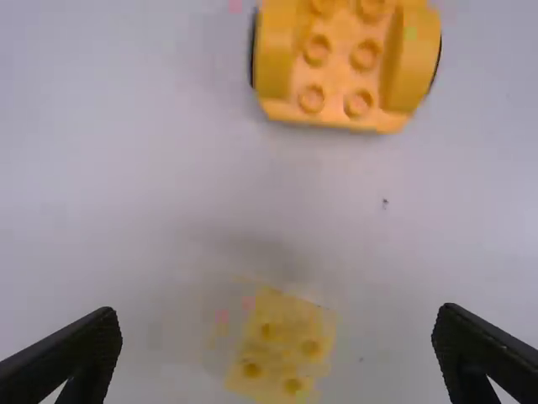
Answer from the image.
Which way and how far, on each of its three axes, should the hand travel to reach the studded yellow block @ 345,63? Tell me briefly.

The studded yellow block @ 345,63 is 0.022 m to the right, 0.067 m up and 0.046 m forward.

